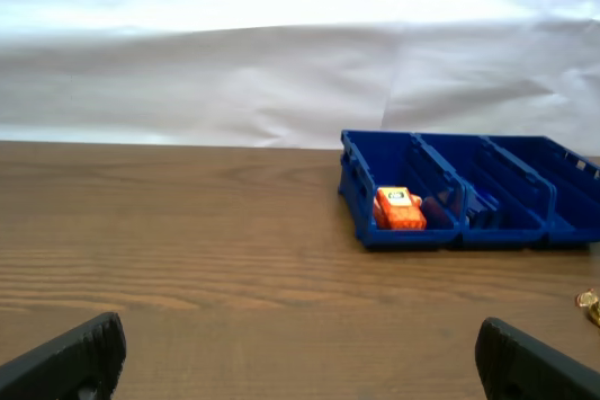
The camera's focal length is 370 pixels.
What is the Euclidean distance from the gripper fingertips to the blue three-compartment tray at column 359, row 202?
=> 32 cm.
How far is it from the fingertips to the orange candy?
=> 32 cm.
